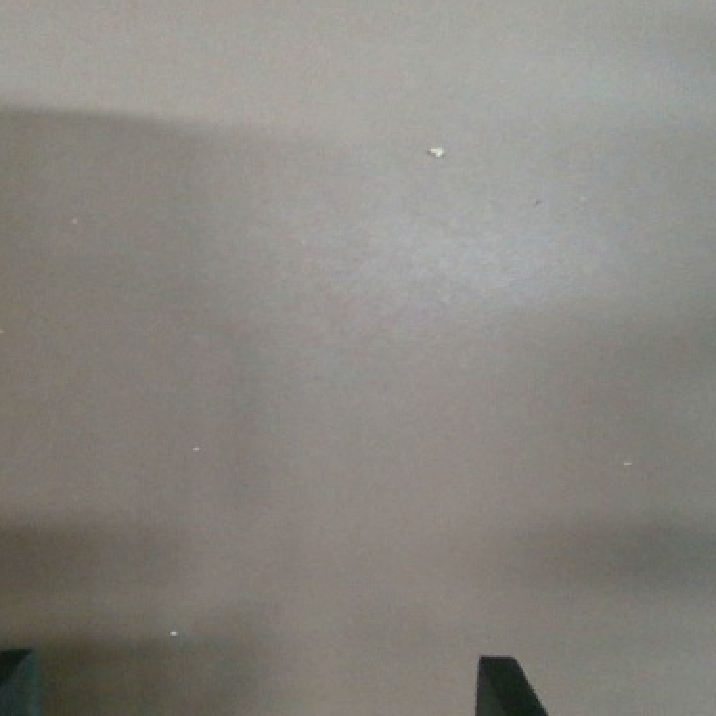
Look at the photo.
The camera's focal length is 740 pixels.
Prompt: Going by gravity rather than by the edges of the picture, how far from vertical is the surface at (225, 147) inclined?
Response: Approx. 90°.

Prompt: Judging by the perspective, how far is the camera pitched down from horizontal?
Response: Approx. 80°.

